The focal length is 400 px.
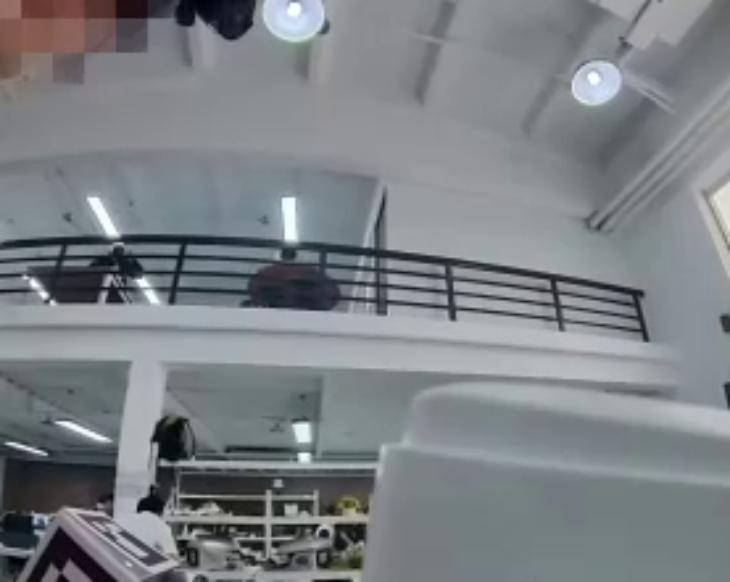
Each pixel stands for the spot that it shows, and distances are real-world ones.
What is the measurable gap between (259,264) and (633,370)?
3958 millimetres

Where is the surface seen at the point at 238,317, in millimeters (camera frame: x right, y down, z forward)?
(-1025, 190, 3223)

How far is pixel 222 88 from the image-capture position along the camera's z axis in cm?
474.0

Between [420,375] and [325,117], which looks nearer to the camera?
[420,375]

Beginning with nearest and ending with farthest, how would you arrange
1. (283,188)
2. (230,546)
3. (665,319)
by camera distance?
1. (230,546)
2. (665,319)
3. (283,188)

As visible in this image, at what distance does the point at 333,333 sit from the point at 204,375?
4.509ft

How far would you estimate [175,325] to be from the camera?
313.1 cm

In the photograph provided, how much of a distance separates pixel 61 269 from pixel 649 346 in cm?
601.7

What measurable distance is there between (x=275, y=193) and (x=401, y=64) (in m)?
2.357

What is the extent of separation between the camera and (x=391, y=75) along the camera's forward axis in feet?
15.620

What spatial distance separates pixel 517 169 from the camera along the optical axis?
15.684ft

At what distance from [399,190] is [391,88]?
1456mm

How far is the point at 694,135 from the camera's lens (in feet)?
11.124

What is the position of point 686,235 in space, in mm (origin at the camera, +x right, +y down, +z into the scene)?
(3525, -819, 3730)

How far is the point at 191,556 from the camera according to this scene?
7.909 feet

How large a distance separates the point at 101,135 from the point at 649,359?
663.5 centimetres

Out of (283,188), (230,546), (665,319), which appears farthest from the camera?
(283,188)

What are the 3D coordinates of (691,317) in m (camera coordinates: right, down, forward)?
(3.475, 0.096, 3.484)

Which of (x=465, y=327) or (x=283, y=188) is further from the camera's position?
(x=283, y=188)

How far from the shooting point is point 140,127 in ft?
14.597

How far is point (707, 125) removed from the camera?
10.659ft

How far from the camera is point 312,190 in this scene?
18.509ft

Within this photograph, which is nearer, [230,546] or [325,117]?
[230,546]
